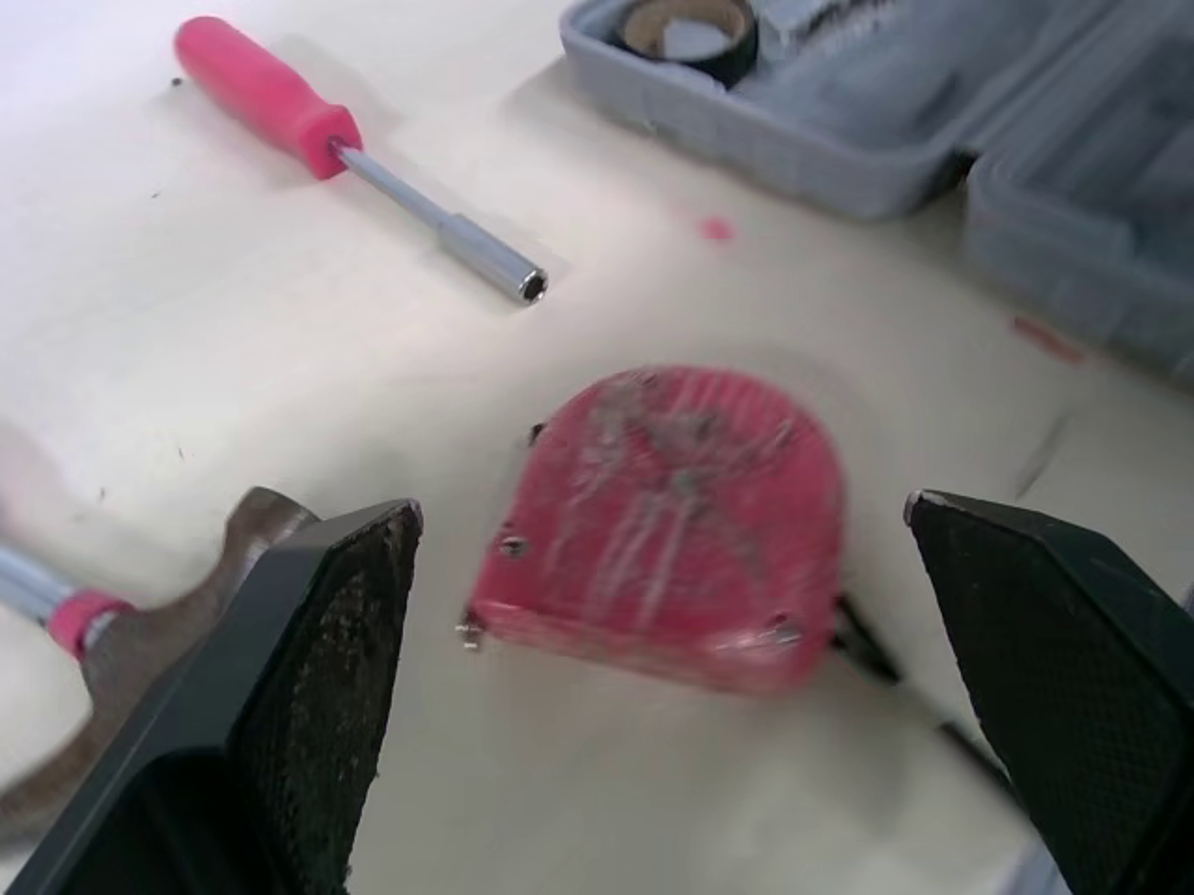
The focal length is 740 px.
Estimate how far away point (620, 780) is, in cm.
11.1
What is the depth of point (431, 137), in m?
0.20
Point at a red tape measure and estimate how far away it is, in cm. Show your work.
Location: (659, 530)
Edge pixels: (519, 484), (837, 555)
Size in the image = √((837 − 519)² + (555 − 484)²) = 326 px
Actual size ≈ 4.9 cm
Depth = focal length × actual size / size in the image = 740 × 4.9 / 326 = 11.1 cm
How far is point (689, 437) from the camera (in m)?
0.12
